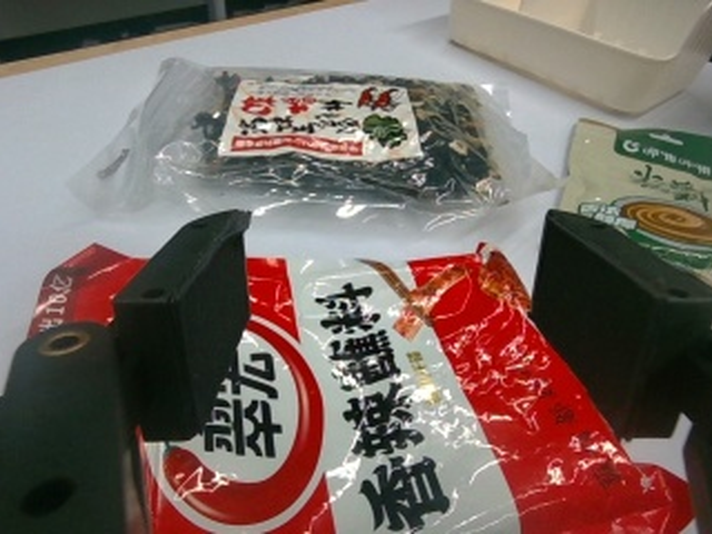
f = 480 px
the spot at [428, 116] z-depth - 31.4 centimetres
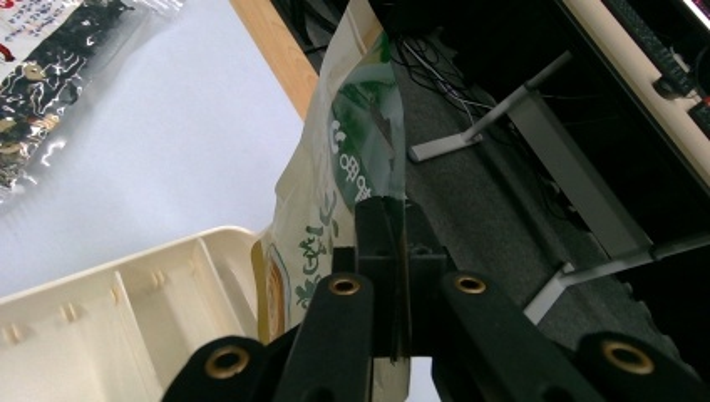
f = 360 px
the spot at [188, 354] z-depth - 24.5 centimetres
